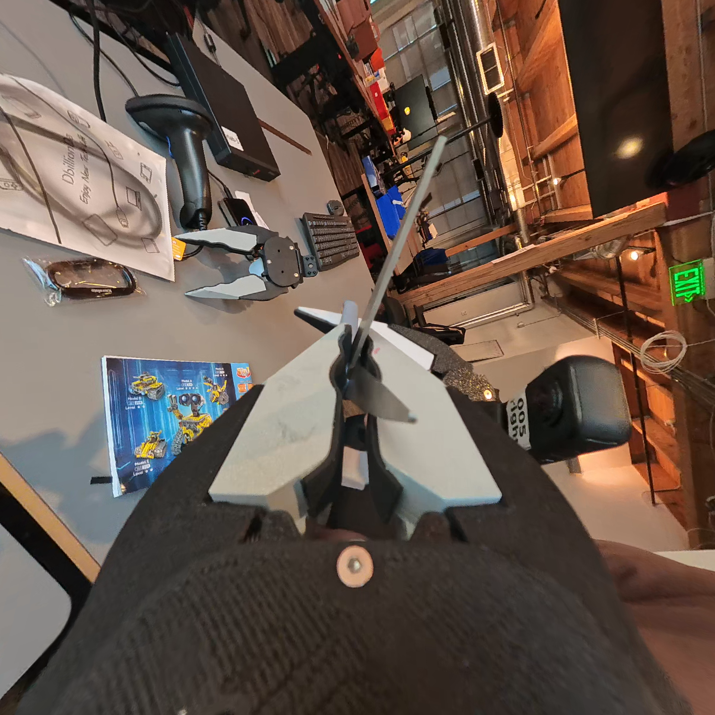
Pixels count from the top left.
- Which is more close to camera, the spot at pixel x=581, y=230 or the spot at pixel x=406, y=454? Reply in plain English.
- Between the spot at pixel x=581, y=230 and the spot at pixel x=406, y=454, the one that comes first in depth is the spot at pixel x=406, y=454.
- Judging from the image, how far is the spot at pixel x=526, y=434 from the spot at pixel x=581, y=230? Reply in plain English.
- The actual distance between the spot at pixel x=526, y=434 and the spot at pixel x=581, y=230 is close to 3.66 meters.
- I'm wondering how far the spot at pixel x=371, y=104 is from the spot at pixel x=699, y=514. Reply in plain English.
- From the spot at pixel x=699, y=514 to the spot at pixel x=371, y=104 it is 6.28 meters.
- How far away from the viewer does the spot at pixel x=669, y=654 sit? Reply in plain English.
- In this image, the depth of the spot at pixel x=669, y=654 is roughly 0.20 meters.
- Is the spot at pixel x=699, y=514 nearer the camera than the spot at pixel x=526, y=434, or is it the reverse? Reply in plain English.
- The nearer to the camera, of the spot at pixel x=699, y=514 and the spot at pixel x=526, y=434, is the spot at pixel x=526, y=434.
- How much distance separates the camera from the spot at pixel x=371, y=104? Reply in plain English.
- In this image, the depth of the spot at pixel x=371, y=104 is roughly 3.60 meters.
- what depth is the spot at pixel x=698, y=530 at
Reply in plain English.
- The distance between the camera and the spot at pixel x=698, y=530 comes out to 3.65 meters.
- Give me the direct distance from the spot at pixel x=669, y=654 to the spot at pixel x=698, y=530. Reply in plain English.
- The direct distance between the spot at pixel x=669, y=654 and the spot at pixel x=698, y=530 works out to 5.57 meters.
